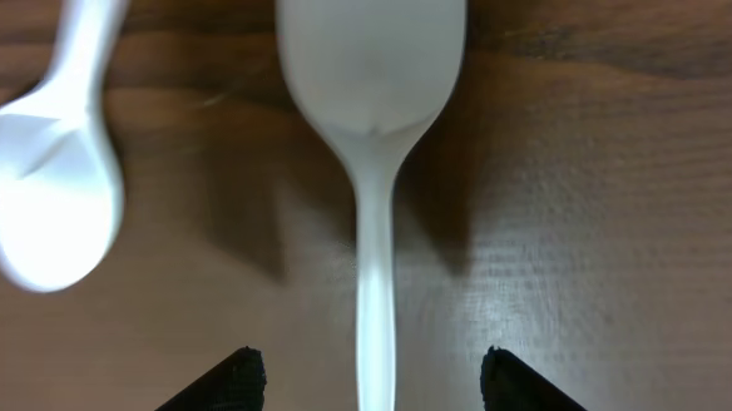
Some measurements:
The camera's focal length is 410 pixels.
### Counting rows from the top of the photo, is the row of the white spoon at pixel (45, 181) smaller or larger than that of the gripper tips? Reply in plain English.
The row number is smaller for the white spoon at pixel (45, 181).

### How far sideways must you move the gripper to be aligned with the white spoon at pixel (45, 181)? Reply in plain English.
The horizontal offset in the image from the tool tip to the white spoon at pixel (45, 181) is 8.0cm left.

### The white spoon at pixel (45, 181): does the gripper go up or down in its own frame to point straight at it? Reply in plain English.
For pointing at the white spoon at pixel (45, 181), the required vertical shift in the end effector's frame is up.

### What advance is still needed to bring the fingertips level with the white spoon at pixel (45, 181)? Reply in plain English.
Ignoring sideways offset, the white spoon at pixel (45, 181) is ahead of the fingertips along the approach axis by 2.5cm.

